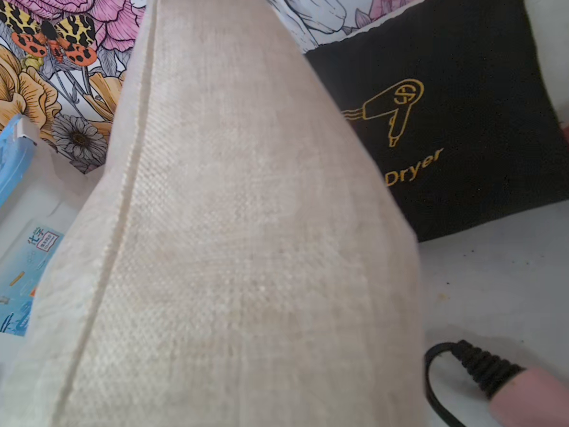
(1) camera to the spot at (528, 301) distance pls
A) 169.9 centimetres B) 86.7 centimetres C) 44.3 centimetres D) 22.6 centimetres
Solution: D) 22.6 centimetres
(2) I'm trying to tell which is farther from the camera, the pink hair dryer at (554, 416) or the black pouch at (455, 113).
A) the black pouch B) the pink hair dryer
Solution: A) the black pouch
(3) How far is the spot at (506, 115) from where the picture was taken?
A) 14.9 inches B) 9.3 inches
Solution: B) 9.3 inches
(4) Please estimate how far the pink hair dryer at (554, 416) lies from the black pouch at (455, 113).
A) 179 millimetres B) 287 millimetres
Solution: A) 179 millimetres
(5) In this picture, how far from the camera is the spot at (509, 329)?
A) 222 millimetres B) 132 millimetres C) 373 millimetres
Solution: A) 222 millimetres
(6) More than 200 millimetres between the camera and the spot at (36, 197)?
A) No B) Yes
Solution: B) Yes
